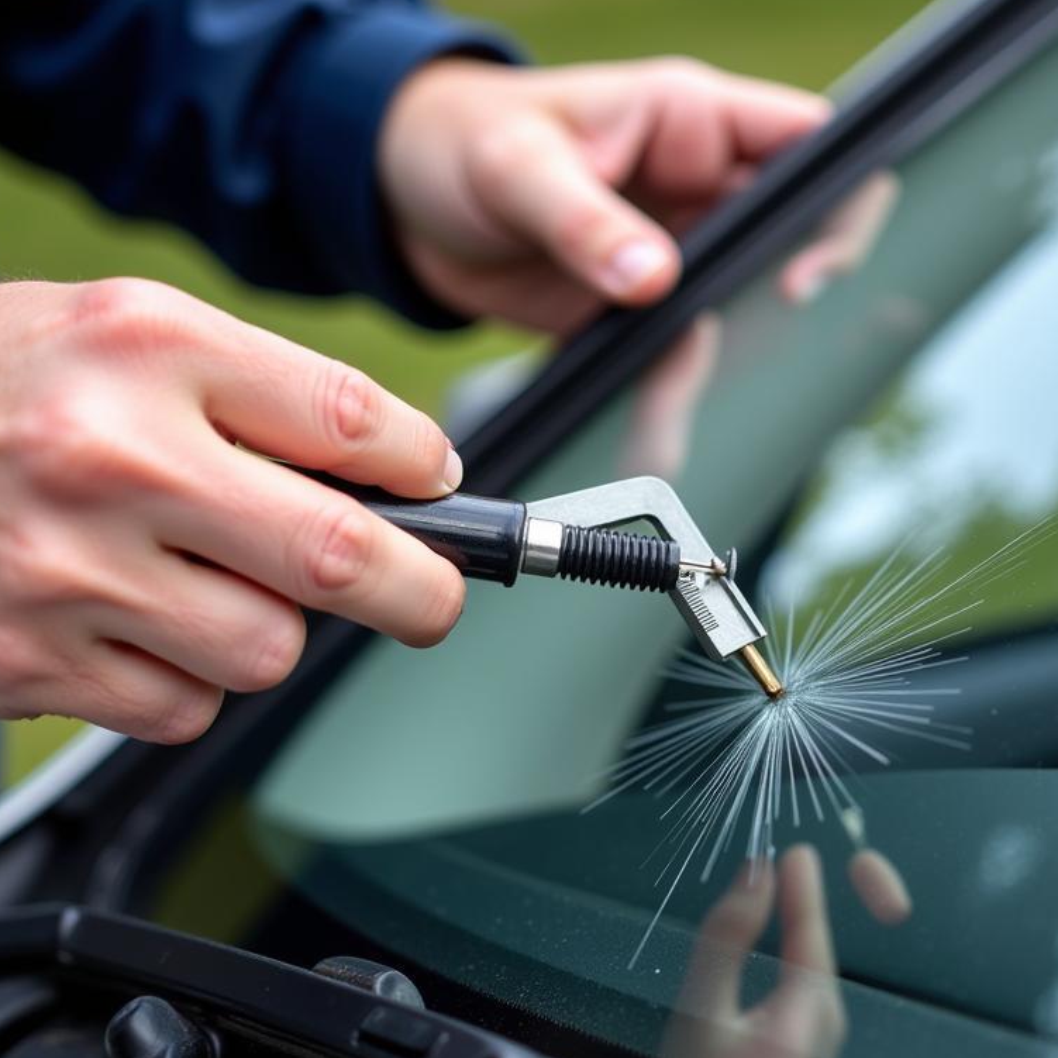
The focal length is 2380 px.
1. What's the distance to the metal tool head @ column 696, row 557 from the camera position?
25.1 inches
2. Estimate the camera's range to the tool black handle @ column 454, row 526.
23.7 inches
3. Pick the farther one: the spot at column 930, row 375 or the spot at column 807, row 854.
the spot at column 930, row 375
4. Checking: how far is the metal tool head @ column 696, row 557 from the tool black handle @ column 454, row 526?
2.8 inches
